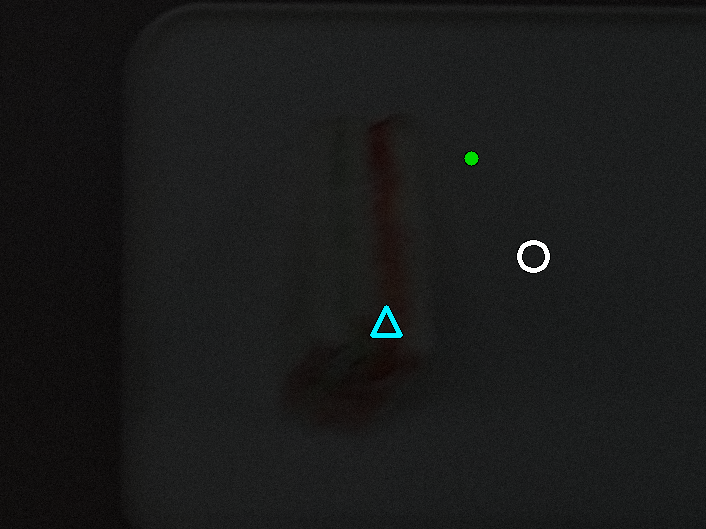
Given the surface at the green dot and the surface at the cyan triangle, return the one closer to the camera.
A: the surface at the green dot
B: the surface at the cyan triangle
B
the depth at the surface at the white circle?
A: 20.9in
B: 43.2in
A
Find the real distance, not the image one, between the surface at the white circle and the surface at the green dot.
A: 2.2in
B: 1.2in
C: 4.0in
A
